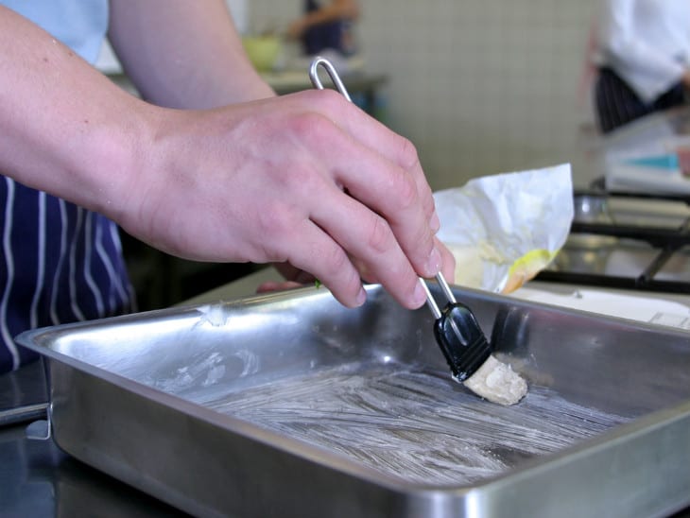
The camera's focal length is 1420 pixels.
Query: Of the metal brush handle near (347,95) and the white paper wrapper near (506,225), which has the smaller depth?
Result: the metal brush handle
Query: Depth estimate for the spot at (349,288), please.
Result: around 70.4cm
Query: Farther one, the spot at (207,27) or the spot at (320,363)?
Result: the spot at (207,27)
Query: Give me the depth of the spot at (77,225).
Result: around 99.5cm
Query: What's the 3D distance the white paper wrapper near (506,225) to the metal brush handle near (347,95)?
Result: around 25.0cm
